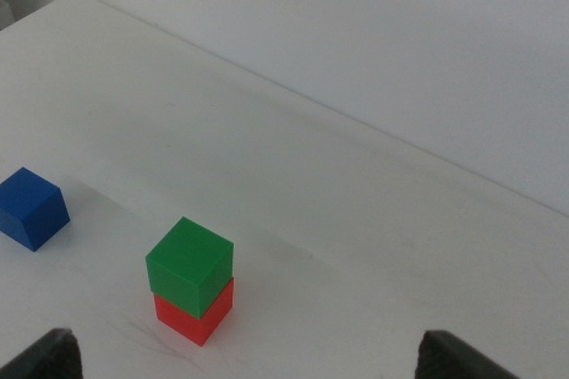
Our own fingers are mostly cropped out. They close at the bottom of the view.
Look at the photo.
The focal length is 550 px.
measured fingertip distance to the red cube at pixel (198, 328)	350 mm
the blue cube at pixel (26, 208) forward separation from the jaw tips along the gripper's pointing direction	380 mm
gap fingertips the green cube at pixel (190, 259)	306 mm
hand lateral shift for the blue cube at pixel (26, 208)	Left by 186 mm
